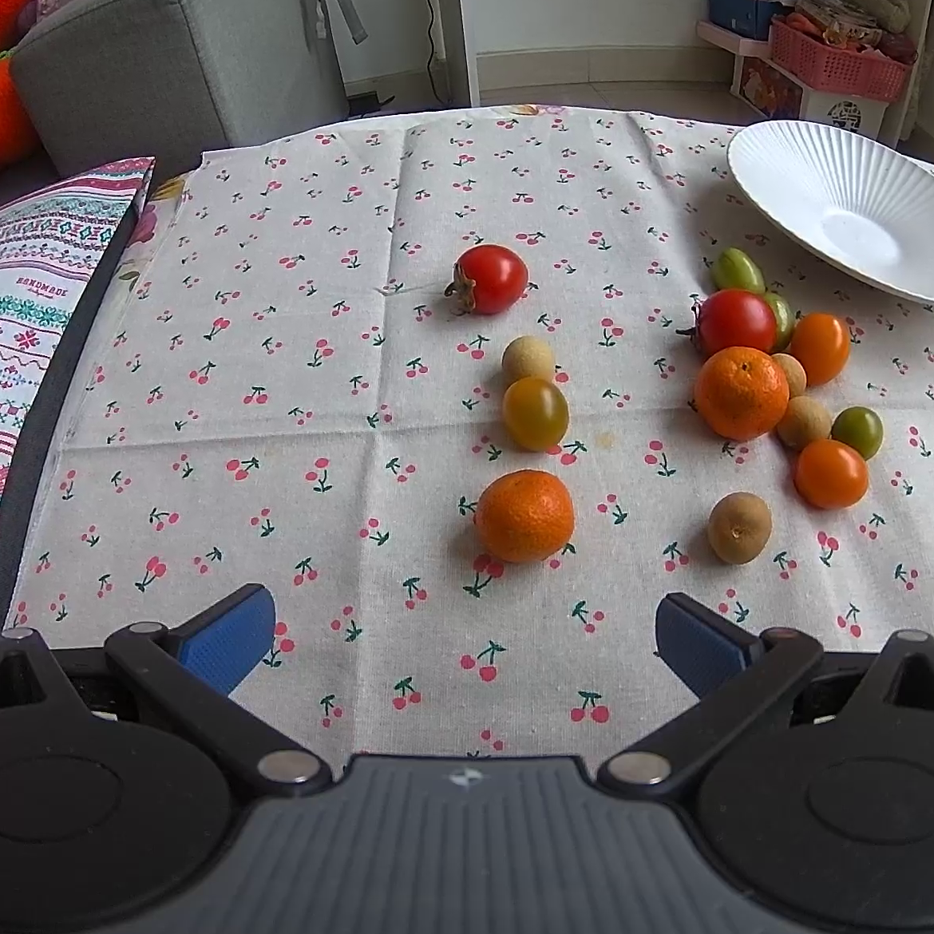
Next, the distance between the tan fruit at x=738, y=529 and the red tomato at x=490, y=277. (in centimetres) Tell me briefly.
17.2 cm
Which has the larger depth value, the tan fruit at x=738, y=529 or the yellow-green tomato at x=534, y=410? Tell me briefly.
The yellow-green tomato, I'd say.
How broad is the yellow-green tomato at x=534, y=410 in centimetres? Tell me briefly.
2.7 cm, roughly.
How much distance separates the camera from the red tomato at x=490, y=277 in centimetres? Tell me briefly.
Looks like 29.3 cm.
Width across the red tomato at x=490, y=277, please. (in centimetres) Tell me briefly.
Best guess: 3.7 cm.
